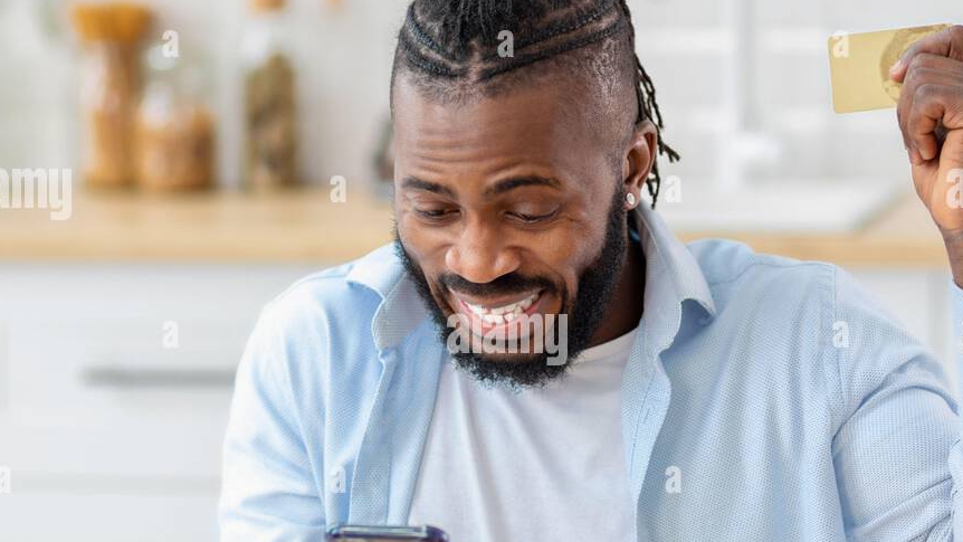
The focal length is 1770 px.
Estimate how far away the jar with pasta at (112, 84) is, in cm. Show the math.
Edge pixels: (113, 0), (112, 192)
True size ≈ 30.1 cm
Size in pixels = sqrt((113 - 112)^2 + (192 - 0)^2) = 192 px
Depth = focal length * true size / size in pixels = 1770 * 30.1 / 192 = 277.5 cm
